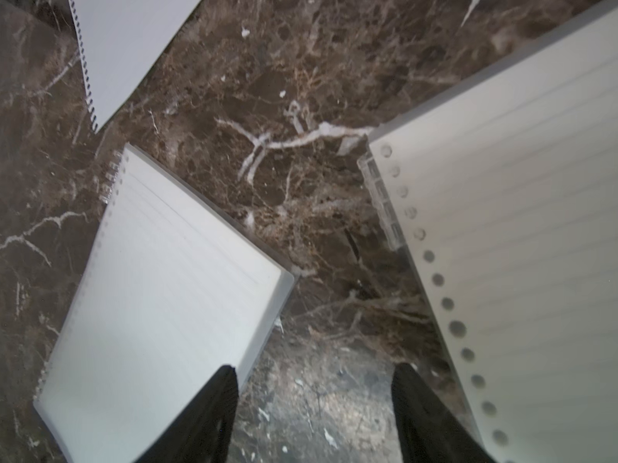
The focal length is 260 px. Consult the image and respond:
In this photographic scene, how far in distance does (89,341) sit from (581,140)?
1.165ft

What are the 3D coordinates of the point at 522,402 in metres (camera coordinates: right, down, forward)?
(0.081, 0.060, 0.096)

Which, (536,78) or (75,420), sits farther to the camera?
(75,420)

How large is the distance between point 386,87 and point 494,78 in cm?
4.5

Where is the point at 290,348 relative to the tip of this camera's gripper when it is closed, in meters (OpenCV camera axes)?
(-0.013, 0.011, 0.049)

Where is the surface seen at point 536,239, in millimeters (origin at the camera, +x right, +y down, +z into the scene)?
(87, 3, 97)

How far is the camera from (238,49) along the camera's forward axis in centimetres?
17.6

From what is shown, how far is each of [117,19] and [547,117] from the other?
350 mm

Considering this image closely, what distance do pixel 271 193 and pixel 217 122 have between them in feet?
0.228

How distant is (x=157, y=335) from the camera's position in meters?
0.196

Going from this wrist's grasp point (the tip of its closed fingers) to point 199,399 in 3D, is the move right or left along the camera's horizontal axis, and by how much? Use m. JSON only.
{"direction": "left", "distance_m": 0.034}

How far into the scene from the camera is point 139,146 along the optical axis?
224mm

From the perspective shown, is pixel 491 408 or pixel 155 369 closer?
pixel 491 408

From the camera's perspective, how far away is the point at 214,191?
0.586 ft

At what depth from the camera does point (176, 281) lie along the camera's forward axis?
188mm

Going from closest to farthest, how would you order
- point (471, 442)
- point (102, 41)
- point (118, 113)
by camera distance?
point (471, 442)
point (118, 113)
point (102, 41)

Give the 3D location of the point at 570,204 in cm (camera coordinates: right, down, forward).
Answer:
(9.6, -0.9, 9.3)

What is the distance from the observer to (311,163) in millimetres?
145

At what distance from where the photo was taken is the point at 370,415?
0.122m

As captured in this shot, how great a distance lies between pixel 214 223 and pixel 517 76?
0.169m

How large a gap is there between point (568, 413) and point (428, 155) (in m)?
0.103

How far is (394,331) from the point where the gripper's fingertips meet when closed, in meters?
0.045

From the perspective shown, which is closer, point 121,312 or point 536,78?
point 536,78

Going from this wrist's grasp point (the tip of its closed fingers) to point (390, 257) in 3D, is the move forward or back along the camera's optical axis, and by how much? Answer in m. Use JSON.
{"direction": "forward", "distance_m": 0.027}

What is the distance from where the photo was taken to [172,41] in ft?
0.692

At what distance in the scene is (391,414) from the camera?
0.118 m

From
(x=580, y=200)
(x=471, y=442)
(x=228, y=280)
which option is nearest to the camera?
(x=471, y=442)
